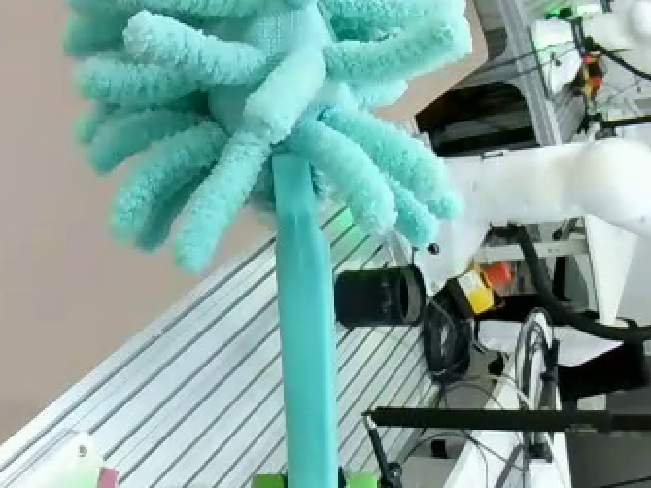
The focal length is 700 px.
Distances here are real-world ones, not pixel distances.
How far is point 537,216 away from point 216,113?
3.135 ft

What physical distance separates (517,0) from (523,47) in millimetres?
144

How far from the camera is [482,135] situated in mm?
2849

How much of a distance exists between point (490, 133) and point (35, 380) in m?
2.616

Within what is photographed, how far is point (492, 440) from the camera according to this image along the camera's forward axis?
3.641 feet

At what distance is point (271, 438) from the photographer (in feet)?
2.639

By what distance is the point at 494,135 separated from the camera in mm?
2806

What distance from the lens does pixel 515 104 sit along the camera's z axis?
2.685 meters

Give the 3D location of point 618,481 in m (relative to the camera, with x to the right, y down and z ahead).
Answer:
(1.620, 1.215, 3.442)

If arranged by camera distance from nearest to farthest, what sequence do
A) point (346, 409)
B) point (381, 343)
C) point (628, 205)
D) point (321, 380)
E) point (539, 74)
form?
point (321, 380), point (628, 205), point (346, 409), point (381, 343), point (539, 74)

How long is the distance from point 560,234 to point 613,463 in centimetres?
187.2

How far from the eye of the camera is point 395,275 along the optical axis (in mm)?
937

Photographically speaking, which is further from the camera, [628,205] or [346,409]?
[346,409]

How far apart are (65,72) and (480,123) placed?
255.0cm

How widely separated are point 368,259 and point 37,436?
598 millimetres

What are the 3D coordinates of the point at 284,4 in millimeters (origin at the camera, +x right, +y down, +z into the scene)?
(-6, -42, 120)

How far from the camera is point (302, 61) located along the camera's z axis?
0.121m

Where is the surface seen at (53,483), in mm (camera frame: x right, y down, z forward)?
(-229, 201, 542)

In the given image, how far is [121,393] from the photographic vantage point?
0.630m

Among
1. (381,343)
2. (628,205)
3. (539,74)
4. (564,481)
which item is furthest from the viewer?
(539,74)

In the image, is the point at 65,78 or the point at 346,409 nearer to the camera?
the point at 65,78

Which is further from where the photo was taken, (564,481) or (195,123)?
(564,481)

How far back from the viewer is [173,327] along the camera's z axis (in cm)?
70.0
